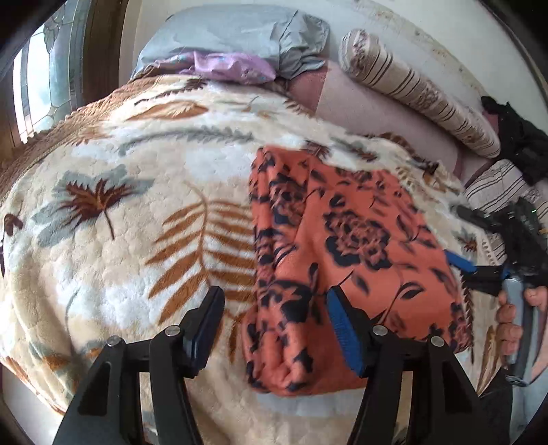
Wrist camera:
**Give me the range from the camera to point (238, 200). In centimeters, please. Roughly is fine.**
~22 cm

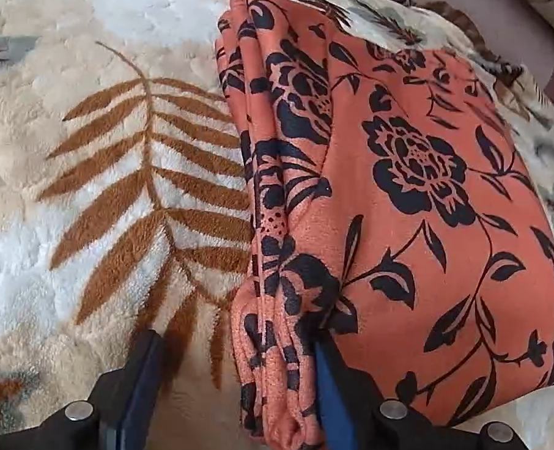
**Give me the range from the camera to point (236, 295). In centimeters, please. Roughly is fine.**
~14 cm

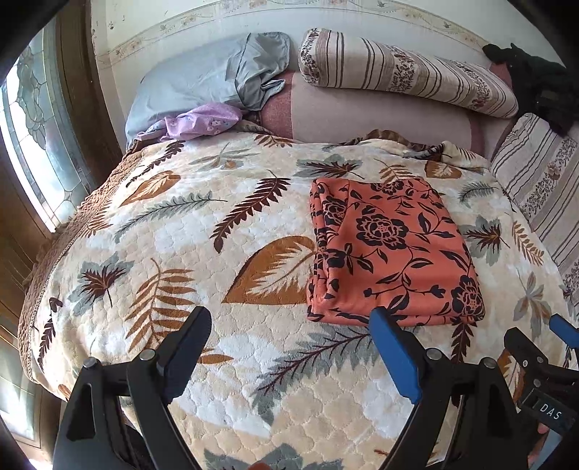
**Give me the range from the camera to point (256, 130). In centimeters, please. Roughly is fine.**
~61 cm

